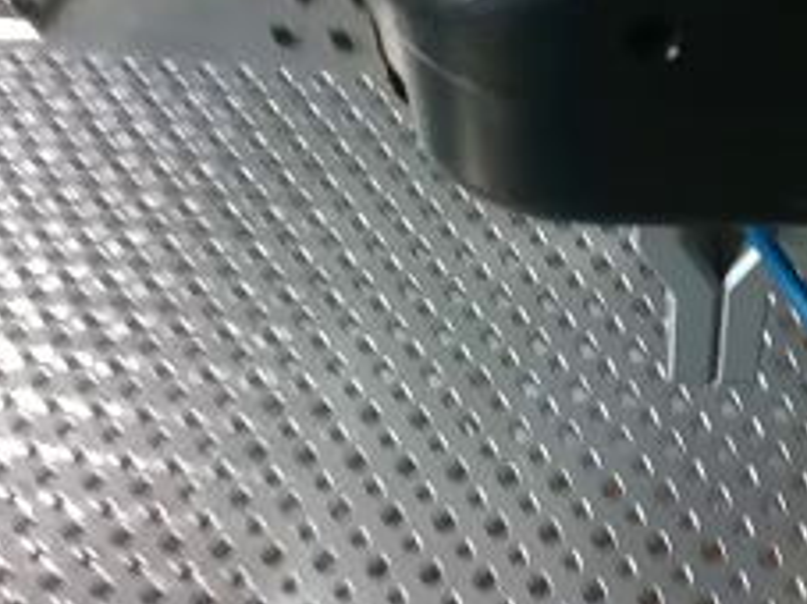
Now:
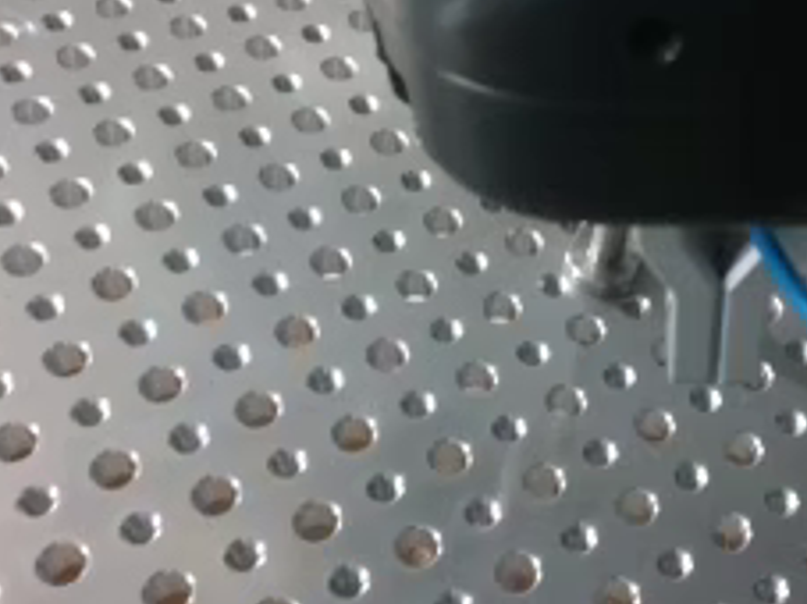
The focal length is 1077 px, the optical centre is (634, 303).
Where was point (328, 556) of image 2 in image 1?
out of view
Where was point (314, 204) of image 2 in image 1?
[743, 573]
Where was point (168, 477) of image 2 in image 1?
out of view
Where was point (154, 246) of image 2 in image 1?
out of view
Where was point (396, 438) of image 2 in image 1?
out of view
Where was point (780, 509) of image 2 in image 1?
out of view
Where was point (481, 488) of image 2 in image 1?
out of view
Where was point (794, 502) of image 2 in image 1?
out of view
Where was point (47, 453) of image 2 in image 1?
out of view
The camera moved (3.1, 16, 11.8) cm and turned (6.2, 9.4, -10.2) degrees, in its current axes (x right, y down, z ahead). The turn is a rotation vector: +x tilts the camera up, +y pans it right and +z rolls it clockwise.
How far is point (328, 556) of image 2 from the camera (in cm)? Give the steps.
Same point in image 1: out of view, so can't triangulate
Depth by eye ≈ 20.6 cm
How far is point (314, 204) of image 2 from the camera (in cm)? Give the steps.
Same point in image 1: (743, 573)
Lens distortion: small
Without the rotation = (743, 573) rotated by (-6.2, -9.4, 10.2) degrees = (505, 700)
Parallax in y = 700 − 204 = 496 px
Pixels from centre = 700 − 303 = 397 px
Depth = (focal length × move down − pixels from centre × move ahead) / parallax = (1077 × 16 − 397 × 11.8) / 496 = (17232 − 4684.6) / 496 = 12547.4 / 496 = 25.3 cm
